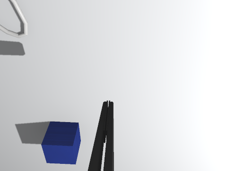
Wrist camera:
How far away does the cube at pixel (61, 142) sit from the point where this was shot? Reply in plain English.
The distance between the camera and the cube at pixel (61, 142) comes out to 24.2cm.

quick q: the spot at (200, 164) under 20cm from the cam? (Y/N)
N

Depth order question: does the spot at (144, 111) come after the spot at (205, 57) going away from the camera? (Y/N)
Y

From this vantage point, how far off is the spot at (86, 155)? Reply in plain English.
The spot at (86, 155) appears at a camera distance of 30.5cm.

